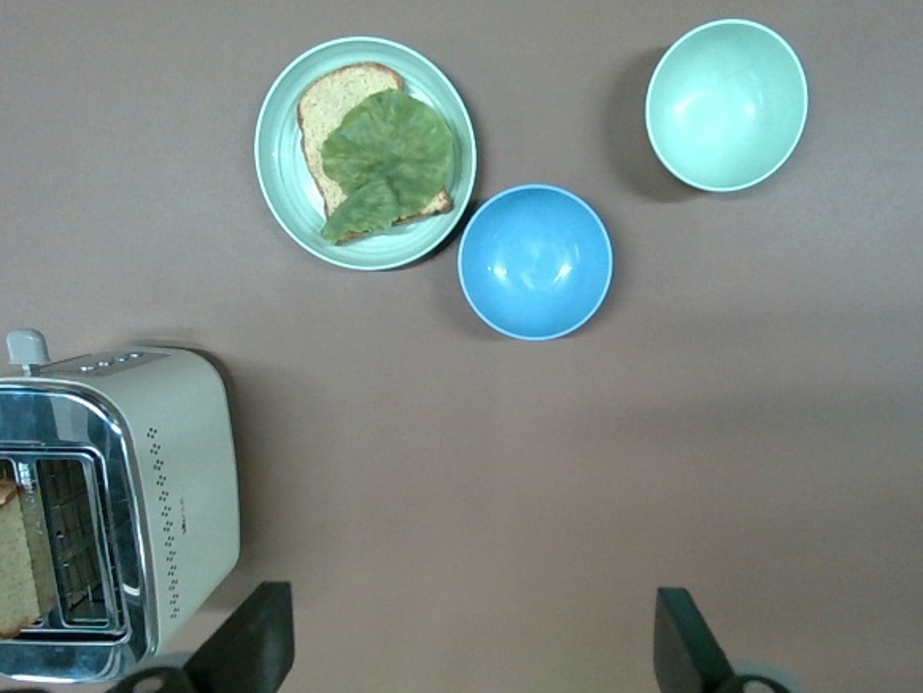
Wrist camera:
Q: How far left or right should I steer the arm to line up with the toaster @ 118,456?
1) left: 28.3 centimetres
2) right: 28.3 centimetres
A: 1
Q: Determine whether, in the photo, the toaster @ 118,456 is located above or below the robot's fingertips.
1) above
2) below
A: 1
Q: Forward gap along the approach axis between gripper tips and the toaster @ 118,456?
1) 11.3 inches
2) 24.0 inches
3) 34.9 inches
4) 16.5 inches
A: 1
